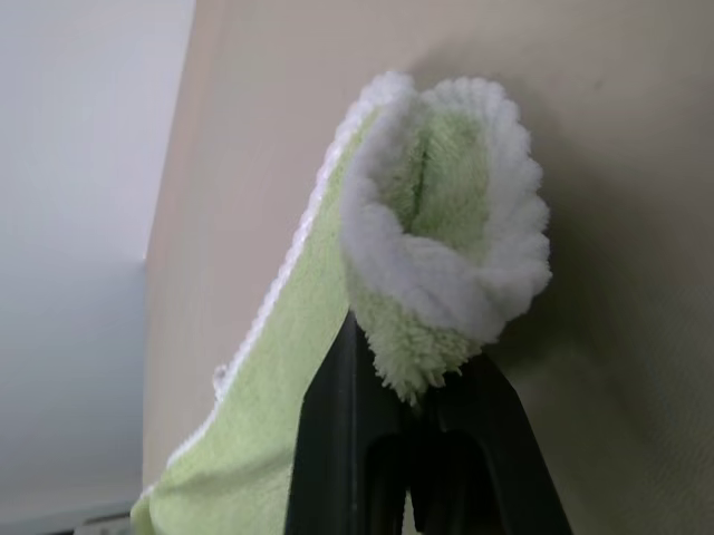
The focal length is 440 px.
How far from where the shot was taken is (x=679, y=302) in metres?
0.068

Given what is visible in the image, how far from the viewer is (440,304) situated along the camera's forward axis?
0.060m

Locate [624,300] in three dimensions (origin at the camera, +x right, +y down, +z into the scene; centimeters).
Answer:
(4.6, 0.6, 7.4)

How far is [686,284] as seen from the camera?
0.067 metres

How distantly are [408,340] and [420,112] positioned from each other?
5.0cm

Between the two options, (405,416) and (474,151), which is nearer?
(405,416)

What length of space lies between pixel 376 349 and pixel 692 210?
0.053 meters

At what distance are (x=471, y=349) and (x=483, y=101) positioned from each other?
0.161 feet

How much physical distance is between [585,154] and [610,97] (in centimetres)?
1.0

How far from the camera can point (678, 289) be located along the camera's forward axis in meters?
0.068

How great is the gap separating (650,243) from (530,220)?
0.072ft

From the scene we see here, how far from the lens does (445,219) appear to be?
82 millimetres

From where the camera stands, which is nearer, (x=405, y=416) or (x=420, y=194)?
(x=405, y=416)

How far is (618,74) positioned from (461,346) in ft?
0.183

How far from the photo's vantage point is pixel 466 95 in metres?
0.086

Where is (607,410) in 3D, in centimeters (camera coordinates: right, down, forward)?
(4.4, 2.5, 7.5)

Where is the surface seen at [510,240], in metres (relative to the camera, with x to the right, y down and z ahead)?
(0.024, -0.004, 0.067)

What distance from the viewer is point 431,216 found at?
0.085 metres

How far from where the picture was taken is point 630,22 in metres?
0.075

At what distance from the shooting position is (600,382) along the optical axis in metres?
0.076
